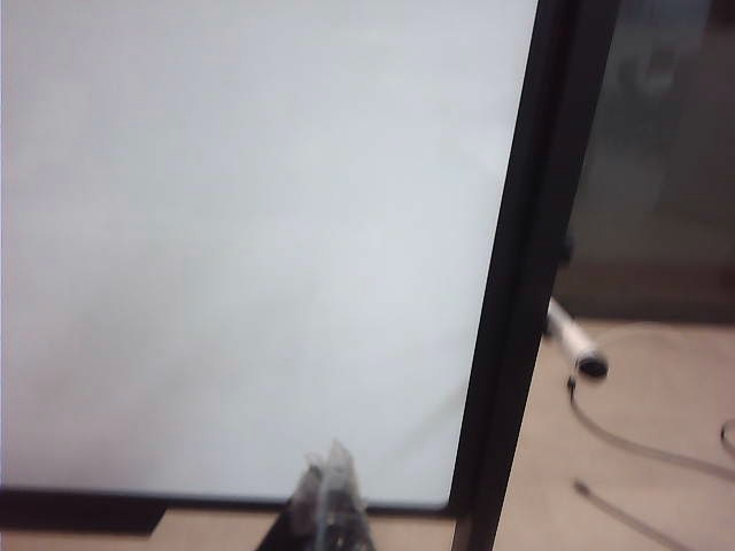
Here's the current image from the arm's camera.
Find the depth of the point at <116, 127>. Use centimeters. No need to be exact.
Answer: Approximately 28cm
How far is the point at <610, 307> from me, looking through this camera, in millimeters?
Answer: Approximately 2126mm
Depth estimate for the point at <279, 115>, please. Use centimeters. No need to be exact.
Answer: Approximately 28cm
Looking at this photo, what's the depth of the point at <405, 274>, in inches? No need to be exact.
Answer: Approximately 13in
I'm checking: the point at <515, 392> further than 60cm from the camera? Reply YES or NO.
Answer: NO
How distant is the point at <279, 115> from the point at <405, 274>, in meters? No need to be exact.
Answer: Approximately 0.12m
